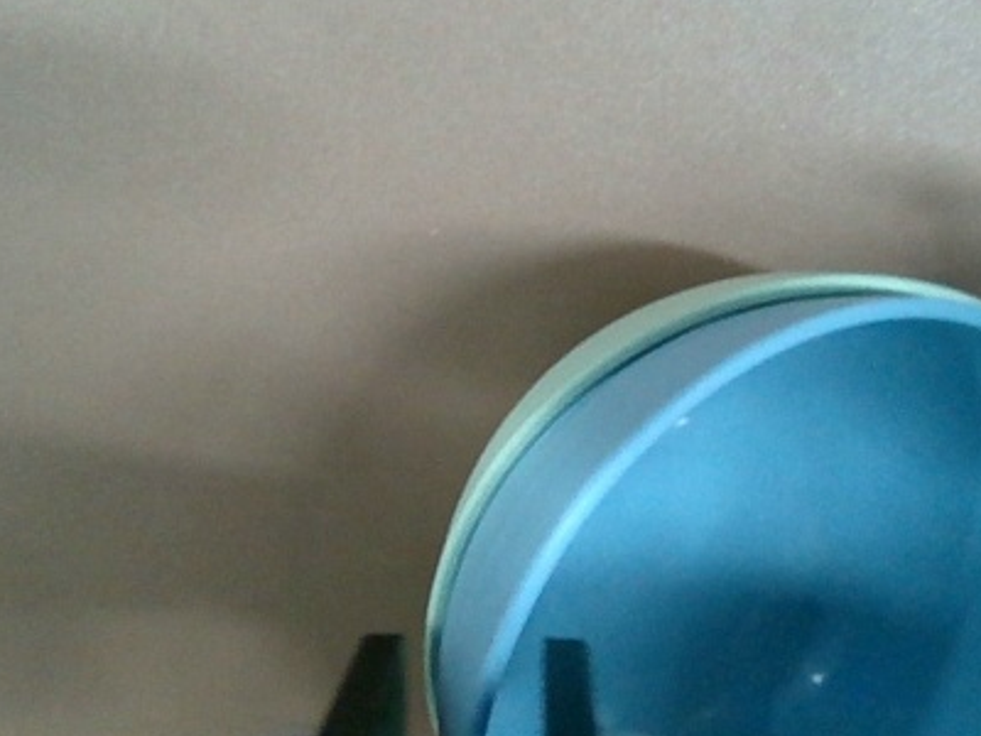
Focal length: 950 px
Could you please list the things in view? In view are a blue bowl nested in a pale green one, a brownish-grey surface, and two dark gripper tips at the bottom edge.
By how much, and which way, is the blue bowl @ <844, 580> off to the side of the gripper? 80 mm right
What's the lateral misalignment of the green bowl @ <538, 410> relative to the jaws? 11 mm right
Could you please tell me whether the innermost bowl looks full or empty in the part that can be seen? The visible part of the innermost bowl looks empty.
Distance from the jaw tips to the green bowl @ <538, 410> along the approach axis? approximately 6 mm
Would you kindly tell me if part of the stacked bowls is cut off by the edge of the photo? Yes, it is.
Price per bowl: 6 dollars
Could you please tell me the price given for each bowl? 6 dollars
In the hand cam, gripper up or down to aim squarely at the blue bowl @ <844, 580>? up
